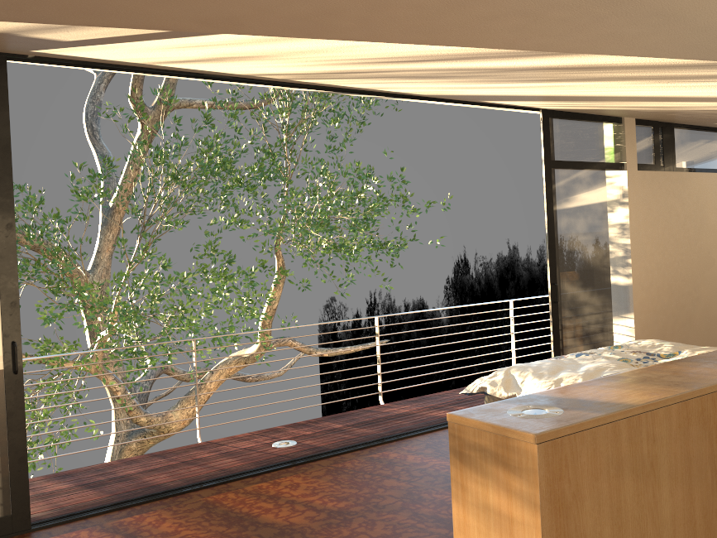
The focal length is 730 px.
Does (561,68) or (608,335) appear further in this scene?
(608,335)

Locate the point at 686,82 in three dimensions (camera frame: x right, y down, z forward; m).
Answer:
(1.64, -0.93, 3.54)

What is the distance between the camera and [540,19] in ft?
8.00

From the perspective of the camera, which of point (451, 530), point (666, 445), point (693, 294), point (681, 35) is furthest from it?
point (693, 294)

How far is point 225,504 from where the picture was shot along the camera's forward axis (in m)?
4.18

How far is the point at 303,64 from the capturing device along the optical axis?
12.0 ft

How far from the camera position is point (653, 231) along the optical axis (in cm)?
688

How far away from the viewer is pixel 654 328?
688 cm

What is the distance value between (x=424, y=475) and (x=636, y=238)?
3532mm

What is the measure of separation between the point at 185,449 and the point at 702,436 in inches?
161

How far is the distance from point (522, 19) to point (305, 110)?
7.34 m

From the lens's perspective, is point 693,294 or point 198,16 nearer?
point 198,16

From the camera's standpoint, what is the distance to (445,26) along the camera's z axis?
8.39ft

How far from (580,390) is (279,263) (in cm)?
926

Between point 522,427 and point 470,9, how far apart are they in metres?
1.42

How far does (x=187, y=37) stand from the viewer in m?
2.93

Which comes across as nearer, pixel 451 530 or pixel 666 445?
pixel 666 445

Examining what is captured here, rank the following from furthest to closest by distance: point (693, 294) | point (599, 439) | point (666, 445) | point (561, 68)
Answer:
1. point (693, 294)
2. point (561, 68)
3. point (666, 445)
4. point (599, 439)

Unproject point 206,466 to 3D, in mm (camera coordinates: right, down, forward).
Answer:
(-993, 1289, 4901)

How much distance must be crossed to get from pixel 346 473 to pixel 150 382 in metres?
10.1

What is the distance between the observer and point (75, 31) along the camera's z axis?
2944 mm

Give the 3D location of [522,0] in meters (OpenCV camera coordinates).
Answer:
(0.52, -0.86, 2.29)

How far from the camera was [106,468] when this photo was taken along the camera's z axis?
5.01 metres
